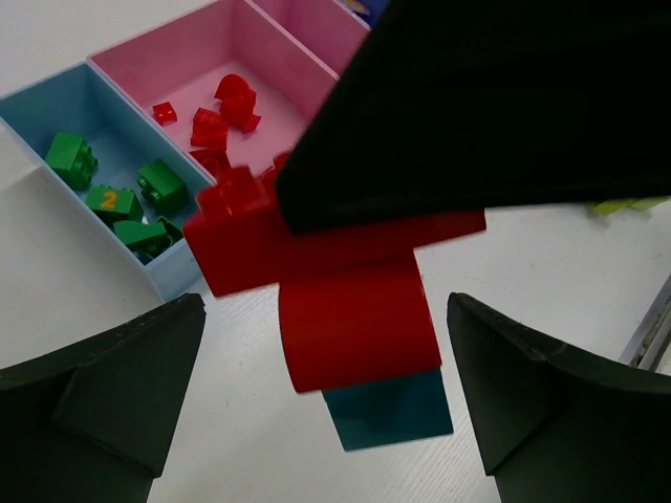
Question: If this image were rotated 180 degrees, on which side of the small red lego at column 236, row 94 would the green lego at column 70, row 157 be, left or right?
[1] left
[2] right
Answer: 2

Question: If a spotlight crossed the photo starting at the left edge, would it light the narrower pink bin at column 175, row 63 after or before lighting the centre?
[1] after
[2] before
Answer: 2

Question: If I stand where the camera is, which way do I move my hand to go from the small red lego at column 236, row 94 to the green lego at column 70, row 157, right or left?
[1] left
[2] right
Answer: 1

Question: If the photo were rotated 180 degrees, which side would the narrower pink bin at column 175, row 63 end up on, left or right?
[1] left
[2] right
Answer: 2

